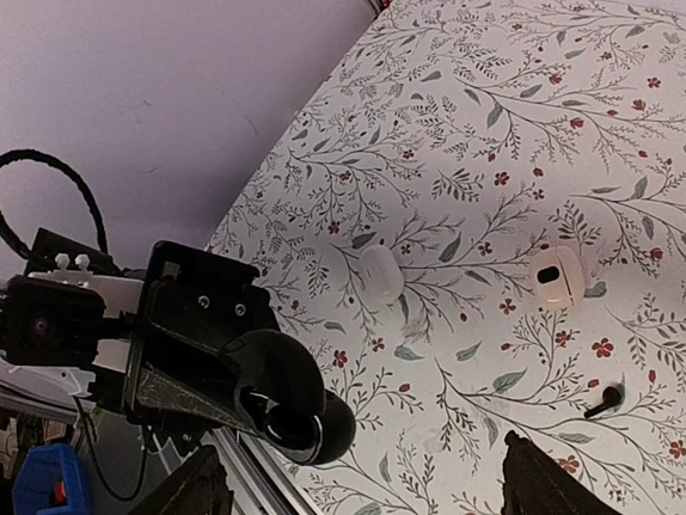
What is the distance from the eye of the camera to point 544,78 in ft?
1.329

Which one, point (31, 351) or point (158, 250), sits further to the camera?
point (158, 250)

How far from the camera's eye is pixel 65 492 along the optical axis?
61.6 cm

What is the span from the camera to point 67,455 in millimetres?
615

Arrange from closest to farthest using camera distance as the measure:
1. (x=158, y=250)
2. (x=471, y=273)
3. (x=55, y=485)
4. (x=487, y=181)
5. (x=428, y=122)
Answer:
1. (x=158, y=250)
2. (x=471, y=273)
3. (x=487, y=181)
4. (x=428, y=122)
5. (x=55, y=485)

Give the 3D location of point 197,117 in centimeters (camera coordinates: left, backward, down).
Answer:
(24.5, -62.8, -23.3)

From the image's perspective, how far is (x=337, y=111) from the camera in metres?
0.596

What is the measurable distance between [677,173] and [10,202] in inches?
33.27

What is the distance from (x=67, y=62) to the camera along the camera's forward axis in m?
0.458

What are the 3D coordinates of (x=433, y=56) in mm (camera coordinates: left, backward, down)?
(-128, -528, -289)

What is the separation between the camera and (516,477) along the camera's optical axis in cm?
8.4

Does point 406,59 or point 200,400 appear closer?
point 200,400

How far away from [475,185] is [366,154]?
167 millimetres

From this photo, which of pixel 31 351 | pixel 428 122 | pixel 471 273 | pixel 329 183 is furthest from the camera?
pixel 329 183

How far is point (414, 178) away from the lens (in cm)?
45.7

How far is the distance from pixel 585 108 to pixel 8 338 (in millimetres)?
494

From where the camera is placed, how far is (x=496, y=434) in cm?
29.6

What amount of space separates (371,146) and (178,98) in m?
0.333

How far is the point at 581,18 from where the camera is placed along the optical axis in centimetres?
40.5

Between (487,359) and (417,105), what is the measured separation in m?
0.338

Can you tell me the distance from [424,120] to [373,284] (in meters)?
0.229

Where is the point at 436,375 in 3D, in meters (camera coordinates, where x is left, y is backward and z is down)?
(-0.084, -0.349, 0.106)

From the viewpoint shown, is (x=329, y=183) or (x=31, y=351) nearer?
(x=31, y=351)
